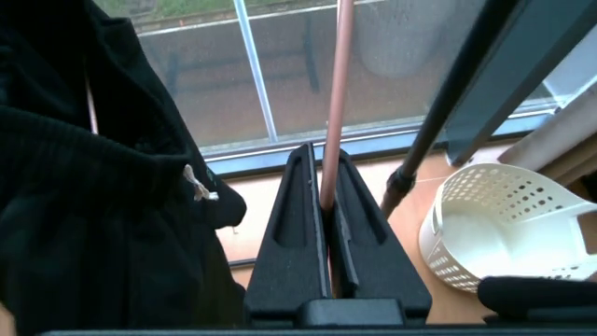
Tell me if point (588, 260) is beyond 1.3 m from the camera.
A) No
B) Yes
A) No
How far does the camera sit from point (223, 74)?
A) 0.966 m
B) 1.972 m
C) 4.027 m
A) 0.966 m
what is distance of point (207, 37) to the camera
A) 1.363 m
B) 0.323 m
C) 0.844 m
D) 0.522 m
C) 0.844 m
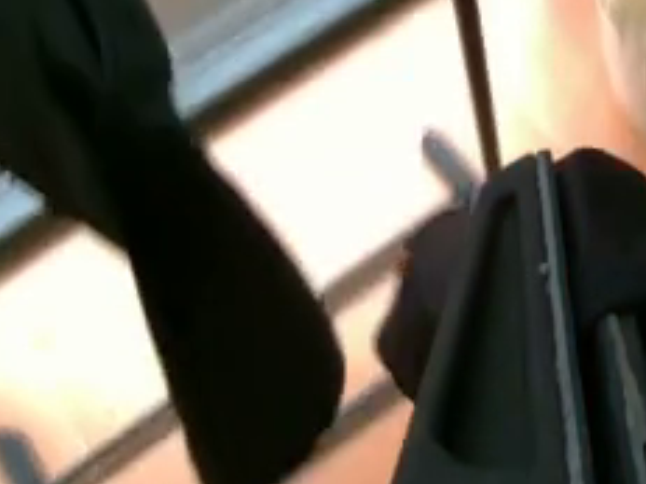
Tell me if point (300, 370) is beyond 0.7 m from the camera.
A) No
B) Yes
A) No
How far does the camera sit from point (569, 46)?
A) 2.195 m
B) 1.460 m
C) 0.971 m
B) 1.460 m
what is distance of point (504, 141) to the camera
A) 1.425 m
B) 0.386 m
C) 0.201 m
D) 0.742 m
A) 1.425 m
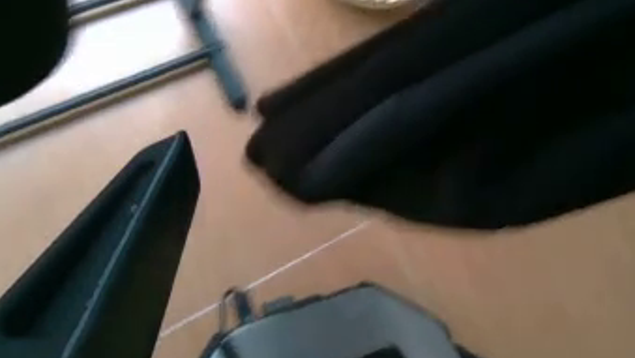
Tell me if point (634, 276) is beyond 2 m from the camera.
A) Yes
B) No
B) No
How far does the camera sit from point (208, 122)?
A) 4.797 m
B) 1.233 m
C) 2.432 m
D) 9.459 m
B) 1.233 m
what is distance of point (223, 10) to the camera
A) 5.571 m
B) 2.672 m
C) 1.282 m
C) 1.282 m
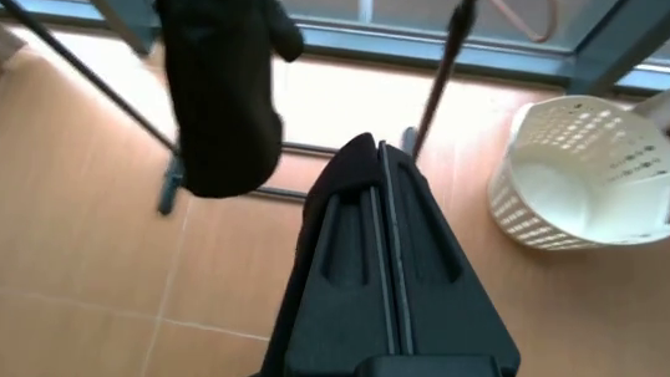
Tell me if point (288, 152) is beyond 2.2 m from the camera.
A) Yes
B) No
B) No
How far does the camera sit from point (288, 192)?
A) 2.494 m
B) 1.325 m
B) 1.325 m
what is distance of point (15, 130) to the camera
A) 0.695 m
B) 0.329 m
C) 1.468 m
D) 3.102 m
C) 1.468 m
